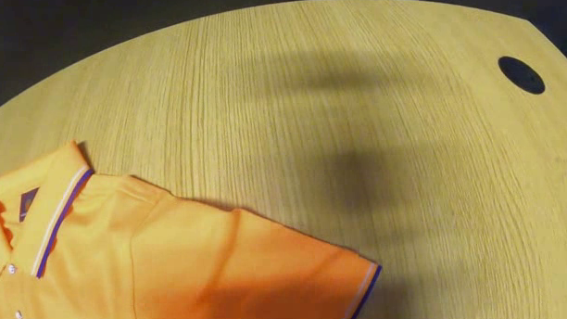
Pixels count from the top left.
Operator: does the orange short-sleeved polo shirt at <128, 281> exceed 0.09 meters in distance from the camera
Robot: Yes
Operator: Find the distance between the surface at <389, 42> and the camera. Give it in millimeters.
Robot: The surface at <389, 42> is at a depth of 222 millimeters.
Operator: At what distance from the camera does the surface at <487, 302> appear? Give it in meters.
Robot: The camera sees the surface at <487, 302> at a depth of 0.121 meters.
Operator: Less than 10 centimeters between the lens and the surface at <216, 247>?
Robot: No
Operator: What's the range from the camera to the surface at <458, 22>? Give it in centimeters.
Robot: The estimated depth of the surface at <458, 22> from the camera is 23.7 centimeters.
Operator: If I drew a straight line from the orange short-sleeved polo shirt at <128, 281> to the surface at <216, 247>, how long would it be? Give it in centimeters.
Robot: The straight-line distance between the orange short-sleeved polo shirt at <128, 281> and the surface at <216, 247> is 5.9 centimeters.
